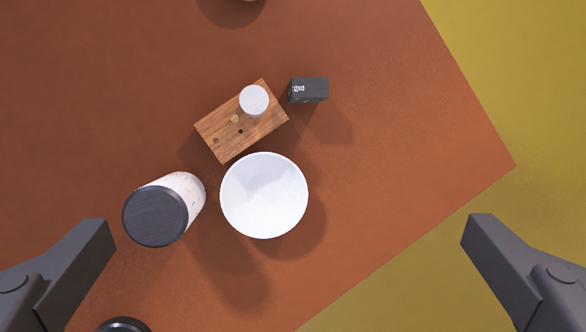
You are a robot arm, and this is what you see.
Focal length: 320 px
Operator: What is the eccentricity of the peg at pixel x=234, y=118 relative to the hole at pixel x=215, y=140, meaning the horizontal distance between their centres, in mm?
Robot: 38 millimetres
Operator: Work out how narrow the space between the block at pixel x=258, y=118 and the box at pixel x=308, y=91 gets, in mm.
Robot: 14 millimetres
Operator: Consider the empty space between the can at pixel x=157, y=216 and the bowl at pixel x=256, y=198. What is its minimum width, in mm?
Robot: 24 millimetres
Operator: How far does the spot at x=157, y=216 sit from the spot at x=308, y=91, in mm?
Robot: 219 millimetres
